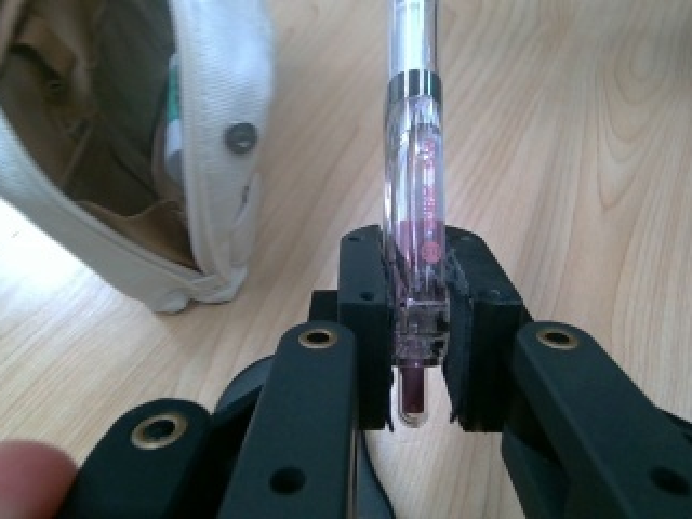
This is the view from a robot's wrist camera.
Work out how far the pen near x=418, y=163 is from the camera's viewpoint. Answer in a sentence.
The estimated depth of the pen near x=418, y=163 from the camera is 9.9cm.
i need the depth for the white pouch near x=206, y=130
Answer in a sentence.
From where the picture was taken, the white pouch near x=206, y=130 is about 13.6cm away.
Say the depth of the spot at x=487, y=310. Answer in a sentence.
The spot at x=487, y=310 appears at a camera distance of 7.8cm.
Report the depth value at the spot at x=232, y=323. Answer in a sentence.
From the lens, the spot at x=232, y=323 is about 19.3cm away.
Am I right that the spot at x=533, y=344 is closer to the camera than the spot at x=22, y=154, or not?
yes
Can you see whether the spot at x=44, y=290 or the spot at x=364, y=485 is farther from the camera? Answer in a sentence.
For the spot at x=44, y=290 versus the spot at x=364, y=485, the deeper object is the spot at x=44, y=290.
